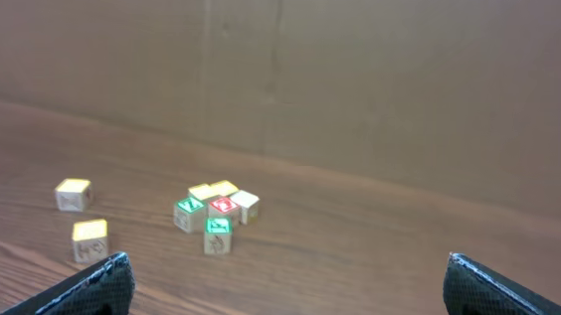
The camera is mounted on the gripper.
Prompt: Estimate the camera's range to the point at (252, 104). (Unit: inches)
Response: Depth: 25.7 inches.

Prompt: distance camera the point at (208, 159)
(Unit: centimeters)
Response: I'd say 63.2 centimeters.

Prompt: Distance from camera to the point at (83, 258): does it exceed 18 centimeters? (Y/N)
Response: Y

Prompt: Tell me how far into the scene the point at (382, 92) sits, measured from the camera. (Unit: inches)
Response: It's about 23.3 inches away.

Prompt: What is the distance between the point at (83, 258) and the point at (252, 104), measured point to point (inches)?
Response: Around 15.9 inches.

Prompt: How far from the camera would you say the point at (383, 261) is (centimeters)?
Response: Looks like 41.6 centimeters.

